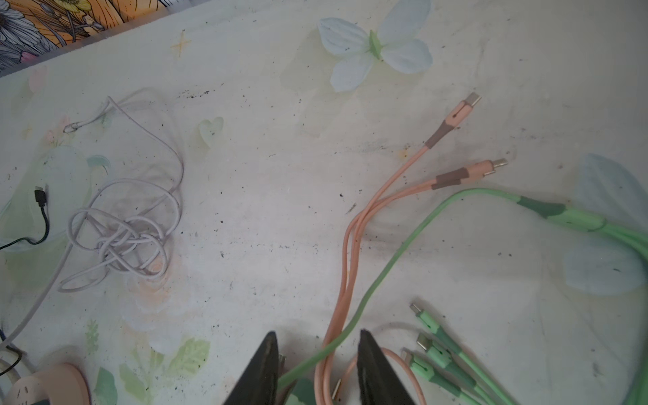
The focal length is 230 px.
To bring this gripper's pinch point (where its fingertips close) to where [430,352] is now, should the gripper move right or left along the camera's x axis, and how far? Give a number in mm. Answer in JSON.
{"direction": "right", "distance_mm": 77}

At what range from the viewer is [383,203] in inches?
7.30

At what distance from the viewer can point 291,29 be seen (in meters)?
0.247

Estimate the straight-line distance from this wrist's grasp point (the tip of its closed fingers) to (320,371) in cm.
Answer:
9.5

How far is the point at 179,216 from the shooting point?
252 mm

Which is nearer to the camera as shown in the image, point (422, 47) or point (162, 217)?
point (422, 47)

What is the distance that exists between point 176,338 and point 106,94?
0.343 meters

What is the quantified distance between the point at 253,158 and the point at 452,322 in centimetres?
21.7

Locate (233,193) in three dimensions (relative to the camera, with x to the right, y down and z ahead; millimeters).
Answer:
(-88, -17, 236)

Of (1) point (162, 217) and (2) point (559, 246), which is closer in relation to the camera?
(2) point (559, 246)

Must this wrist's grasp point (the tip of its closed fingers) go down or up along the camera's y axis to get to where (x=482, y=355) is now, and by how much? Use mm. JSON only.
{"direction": "down", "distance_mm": 40}

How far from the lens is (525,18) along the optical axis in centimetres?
17.8

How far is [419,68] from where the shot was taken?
197 mm

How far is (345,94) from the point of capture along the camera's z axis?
0.704 ft

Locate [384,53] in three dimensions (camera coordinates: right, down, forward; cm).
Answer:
(6.1, -13.7, 20.9)

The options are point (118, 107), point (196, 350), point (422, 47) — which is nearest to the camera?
point (422, 47)

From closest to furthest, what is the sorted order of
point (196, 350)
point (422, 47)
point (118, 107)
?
point (422, 47) → point (196, 350) → point (118, 107)

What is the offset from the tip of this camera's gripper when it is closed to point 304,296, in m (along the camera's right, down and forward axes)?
(-0.012, 0.017, 0.101)

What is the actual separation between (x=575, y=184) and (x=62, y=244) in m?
0.551

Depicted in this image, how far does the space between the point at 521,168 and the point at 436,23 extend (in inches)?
5.39

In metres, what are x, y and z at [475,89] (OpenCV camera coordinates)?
(0.125, -0.090, 0.180)

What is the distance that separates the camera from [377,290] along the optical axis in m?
0.179

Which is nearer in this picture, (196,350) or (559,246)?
(559,246)

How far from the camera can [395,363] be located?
168 millimetres

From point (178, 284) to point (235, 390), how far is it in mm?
215

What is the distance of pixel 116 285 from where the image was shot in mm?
267

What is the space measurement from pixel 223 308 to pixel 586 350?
0.874ft
